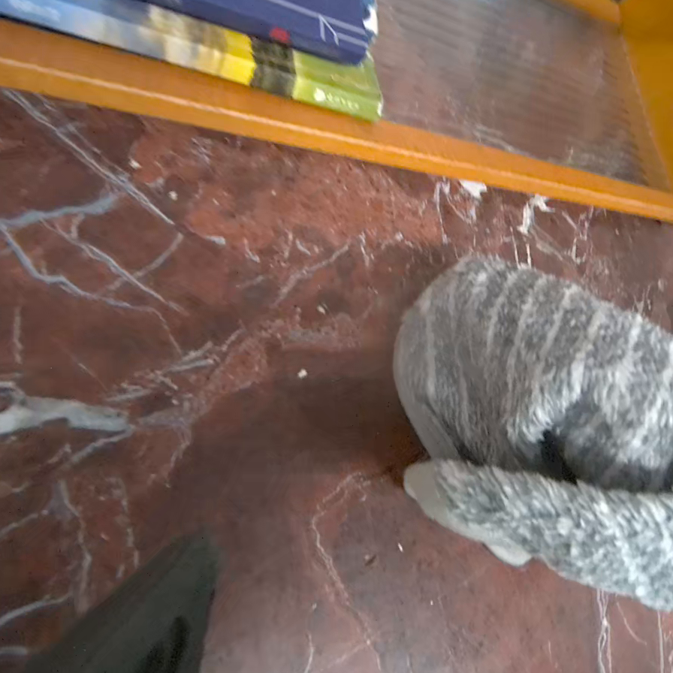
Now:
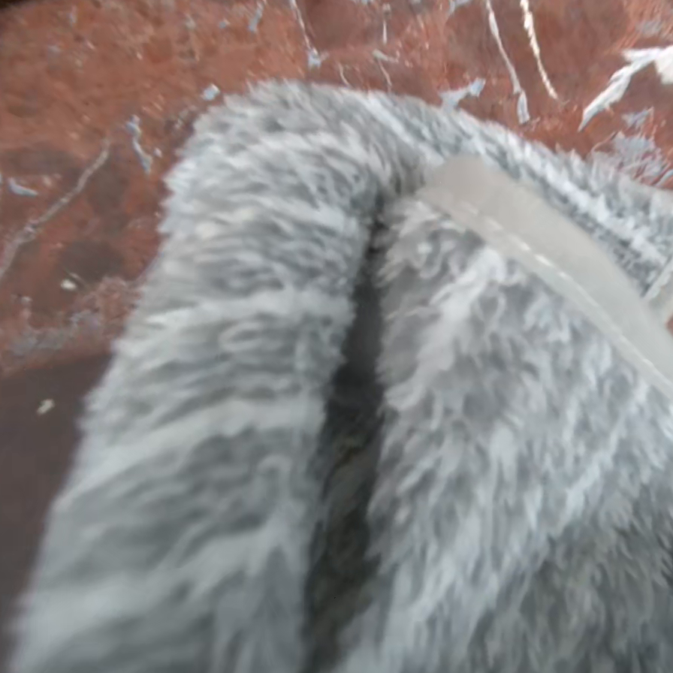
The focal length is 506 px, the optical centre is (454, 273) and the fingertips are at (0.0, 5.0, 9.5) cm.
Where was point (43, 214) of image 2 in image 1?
[312, 266]
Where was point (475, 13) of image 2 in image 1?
[509, 247]
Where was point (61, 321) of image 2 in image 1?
[316, 328]
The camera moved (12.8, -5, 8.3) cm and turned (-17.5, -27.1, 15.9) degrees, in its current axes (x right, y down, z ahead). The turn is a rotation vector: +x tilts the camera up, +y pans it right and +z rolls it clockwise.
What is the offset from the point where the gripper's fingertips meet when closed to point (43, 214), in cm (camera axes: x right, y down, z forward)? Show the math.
Match in image 1: (312, 266)
Lens distortion: small
Corrected for the turn = (312, 266) rotated by (17.5, 27.1, -15.9) degrees = (535, 113)
Disparity in x = 535 - 43 = 492 px
Pixels from centre = 535 - 454 = 81 px
Depth = (focal length * move right - pixels from centre * move ahead) / disparity = (506 * 12.8 - 81 * 8.3) / 492 = (6476.8 - 672.3) / 492 = 5804.5 / 492 = 11.8 cm
Right of the camera = (x - centre x) * depth / focal length = (43 - 454) * 11.8 / 506 = -9.6 cm
Down from the camera = (y - centre y) * depth / focal length = (214 - 273) * 11.8 / 506 = -1.4 cm
From the fingertips = (right, down, depth) - fingertips = (-9.6, -1.4, 11.8) - (0.0, 5.0, 9.5) = (-9.6, -6.4, 2.3) cm
Is that point where the fingertips would close? no
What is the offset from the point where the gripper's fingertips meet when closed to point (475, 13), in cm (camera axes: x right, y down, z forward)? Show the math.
Match in image 1: (509, 247)
Lens distortion: small
Corrected for the turn = (509, 247) rotated by (17.5, 27.1, -15.9) degrees = (763, 3)
Disparity in x = 763 - 475 = 288 px
Pixels from centre = 763 - 454 = 309 px
Depth = (focal length * move right - pixels from centre * move ahead) / disparity = (506 * 12.8 - 309 * 8.3) / 288 = (6476.8 - 2564.7) / 288 = 3912.1 / 288 = 13.6 cm
Right of the camera: about 0.5 cm
Down from the camera: about -6.5 cm
From the fingertips = (right, down, depth) - fingertips = (0.5, -6.5, 13.6) - (0.0, 5.0, 9.5) = (0.5, -11.5, 4.1) cm
Is that point where the fingertips would close? no
